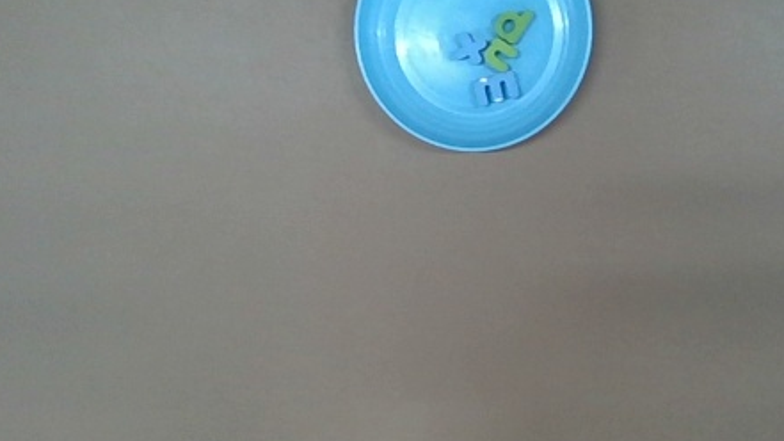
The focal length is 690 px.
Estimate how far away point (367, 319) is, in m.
0.647
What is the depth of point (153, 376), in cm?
66.3
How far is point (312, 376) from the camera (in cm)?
65.9
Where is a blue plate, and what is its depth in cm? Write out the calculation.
Pixel: (473, 4)
Edges: (356, 29), (591, 29)
Apparent size = 591 − 356 = 235 px
Physical size ≈ 19.8 cm
Distance = focal length × physical size / apparent size = 690 × 19.8 / 235 = 58.1 cm
